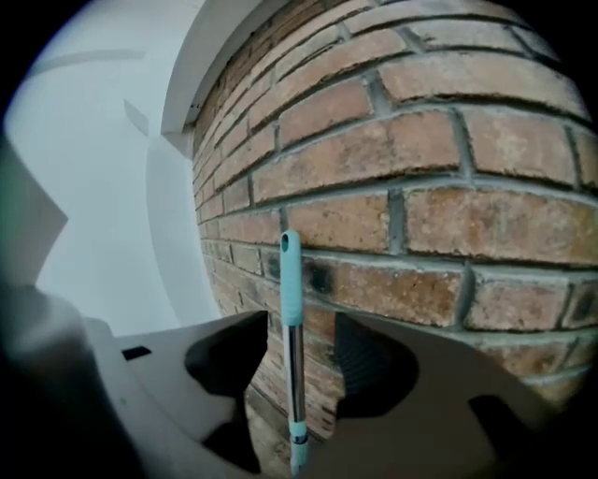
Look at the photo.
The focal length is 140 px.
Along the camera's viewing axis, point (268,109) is 6.0 inches out.
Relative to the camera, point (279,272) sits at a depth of 7.5 inches.
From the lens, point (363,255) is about 4.4 inches away.
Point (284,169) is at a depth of 6.0 inches.
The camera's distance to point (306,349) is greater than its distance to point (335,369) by 1.2 inches.
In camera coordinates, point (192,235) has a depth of 19.7 inches.
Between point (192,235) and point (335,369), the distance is 25.1 inches.
